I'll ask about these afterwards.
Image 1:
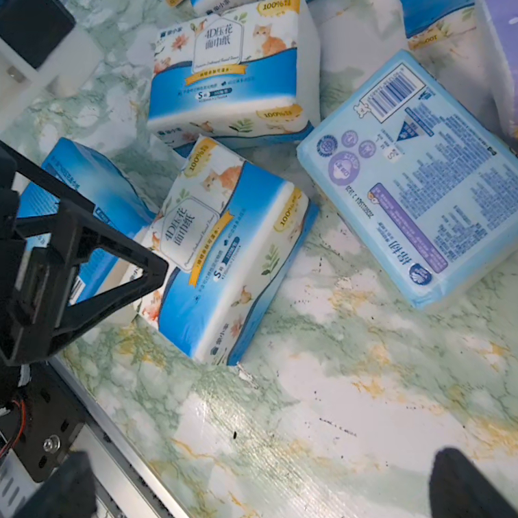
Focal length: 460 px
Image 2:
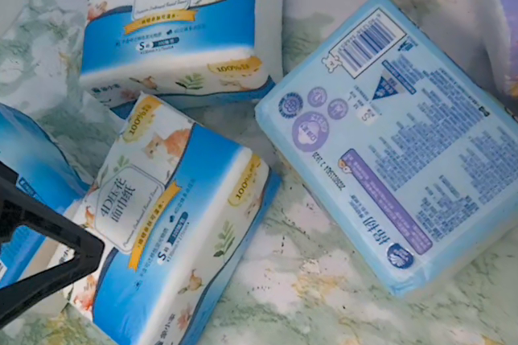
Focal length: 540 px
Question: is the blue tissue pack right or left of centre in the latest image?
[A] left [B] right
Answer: [B]

